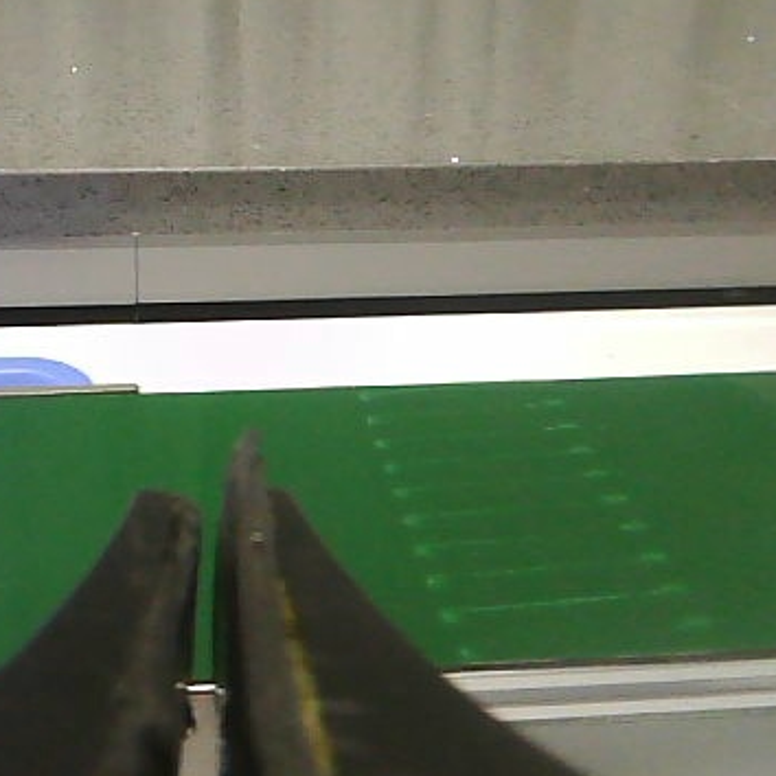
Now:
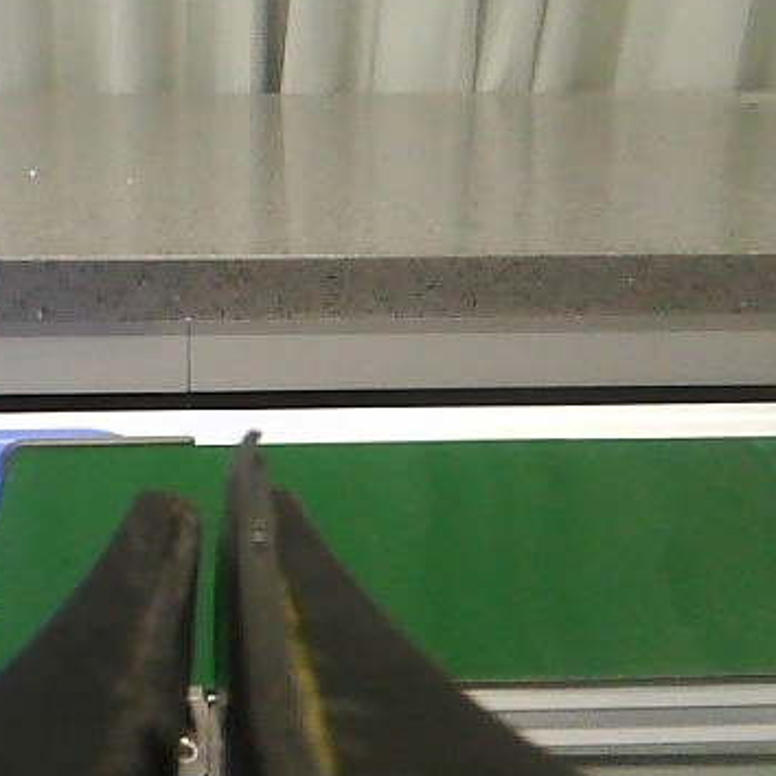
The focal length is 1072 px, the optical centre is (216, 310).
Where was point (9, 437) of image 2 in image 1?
out of view
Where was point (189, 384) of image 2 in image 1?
[137, 296]
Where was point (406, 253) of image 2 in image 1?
[360, 163]
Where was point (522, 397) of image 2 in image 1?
[473, 306]
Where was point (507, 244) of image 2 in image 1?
[463, 152]
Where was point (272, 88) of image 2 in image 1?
out of view
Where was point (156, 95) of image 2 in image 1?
out of view
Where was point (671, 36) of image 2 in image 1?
out of view
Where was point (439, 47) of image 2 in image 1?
out of view
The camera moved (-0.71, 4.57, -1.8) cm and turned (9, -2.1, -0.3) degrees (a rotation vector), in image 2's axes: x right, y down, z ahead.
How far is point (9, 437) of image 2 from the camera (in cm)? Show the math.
Match in image 1: out of view, so can't triangulate
Depth ≈ 52.6 cm
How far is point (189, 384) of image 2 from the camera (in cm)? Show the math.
Match in image 1: (137, 296)
Lens distortion: small
Corrected for the turn = (137, 296) rotated by (-9, 2.1, 0.3) degrees = (176, 465)
Parallax in y = 465 - 384 = 81 px
Pixels from centre = 465 - 310 = 155 px
Depth = (focal length · move down - pixels from centre · move ahead) / parallax = (1072 · 4.57 - 155 · (-1.8)) / 81 = (4899.04 - (-279)) / 81 = 5178.04 / 81 = 63.9 cm
